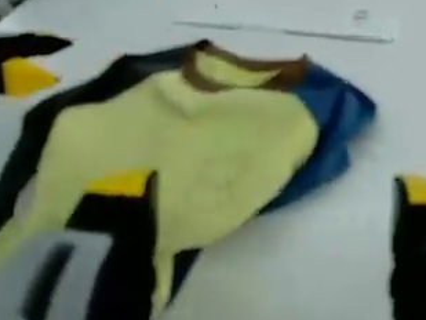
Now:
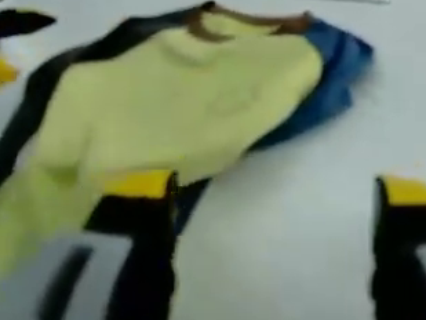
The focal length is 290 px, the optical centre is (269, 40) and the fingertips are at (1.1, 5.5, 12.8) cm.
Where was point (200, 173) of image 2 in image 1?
[191, 241]
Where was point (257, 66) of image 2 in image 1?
[251, 125]
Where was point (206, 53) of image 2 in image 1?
[198, 103]
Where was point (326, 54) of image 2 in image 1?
[322, 119]
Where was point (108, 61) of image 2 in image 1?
[101, 104]
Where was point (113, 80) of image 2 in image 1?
[107, 126]
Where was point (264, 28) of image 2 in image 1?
[260, 74]
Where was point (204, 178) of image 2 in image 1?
[195, 248]
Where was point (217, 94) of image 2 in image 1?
[209, 154]
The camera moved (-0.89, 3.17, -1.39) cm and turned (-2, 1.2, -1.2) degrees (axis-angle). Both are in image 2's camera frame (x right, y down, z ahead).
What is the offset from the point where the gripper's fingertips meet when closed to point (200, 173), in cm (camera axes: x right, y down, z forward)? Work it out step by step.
In image 1: (191, 241)
Lens distortion: too large to triangulate
Depth ≈ 13.8 cm
Right of the camera ≈ -3.6 cm
Down from the camera ≈ 6.9 cm
Offset = (right, down, depth) − fingertips = (-3.6, 6.9, 13.8) − (1.1, 5.5, 12.8) = (-4.7, 1.4, 1.0) cm
Would closing now pinch that exact spot? maybe
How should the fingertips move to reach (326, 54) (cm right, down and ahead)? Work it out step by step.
In image 1: (322, 119)
Lens distortion: small
Corrected for the turn = (322, 119) rotated by (2, -1.2, 1.2) degrees = (314, 109)
Shift in y = 109 − 54 = 55 px
Pixels from centre = 109 − 40 = 69 px
Depth = (focal length × move down − pixels from centre × move ahead) ÷ shift = (290 × 3.17 − 69 × (-1.39)) ÷ 55 = (919.3 − (-95.91)) ÷ 55 = 1015.21 ÷ 55 = 18.5 cm
Right of the camera = (x − centre x) × depth ÷ focal length = (326 − 269) × 18.5 ÷ 290 = 3.6 cm
Down from the camera = (y − centre y) × depth ÷ focal length = (54 − 40) × 18.5 ÷ 290 = 0.9 cm
Offset = (right, down, depth) − fingertips = (3.6, 0.9, 18.5) − (1.1, 5.5, 12.8) = (2.5, -4.6, 5.7) cm
Would closing now pinch that exact spot? no
